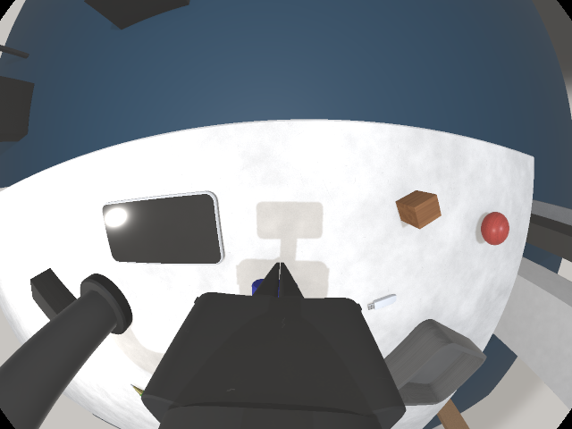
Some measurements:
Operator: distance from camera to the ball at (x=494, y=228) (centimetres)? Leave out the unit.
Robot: 17.0
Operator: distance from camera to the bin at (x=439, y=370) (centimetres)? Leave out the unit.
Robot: 26.1
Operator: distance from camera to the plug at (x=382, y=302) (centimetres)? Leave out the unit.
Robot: 20.9
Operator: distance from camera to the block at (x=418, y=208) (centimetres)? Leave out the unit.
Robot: 15.9
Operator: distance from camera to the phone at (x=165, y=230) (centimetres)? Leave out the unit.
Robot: 18.3
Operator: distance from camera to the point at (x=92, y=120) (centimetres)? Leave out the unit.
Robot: 82.0
